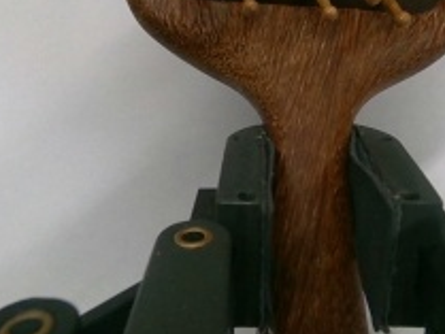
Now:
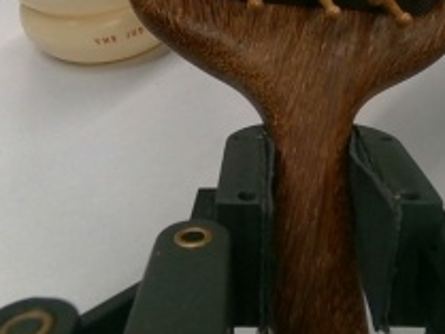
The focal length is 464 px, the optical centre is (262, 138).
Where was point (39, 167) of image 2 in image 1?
out of view
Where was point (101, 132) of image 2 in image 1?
out of view
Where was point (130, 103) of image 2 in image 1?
out of view
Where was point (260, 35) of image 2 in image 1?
moved
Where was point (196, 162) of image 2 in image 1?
out of view
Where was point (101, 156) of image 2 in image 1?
out of view
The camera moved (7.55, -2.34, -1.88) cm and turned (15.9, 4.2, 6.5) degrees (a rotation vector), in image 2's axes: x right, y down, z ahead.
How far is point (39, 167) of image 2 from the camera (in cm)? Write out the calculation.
In image 1: out of view, so can't triangulate
Depth ~ 22.5 cm
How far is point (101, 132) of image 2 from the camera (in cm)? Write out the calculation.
In image 1: out of view, so can't triangulate
Depth ~ 24.0 cm
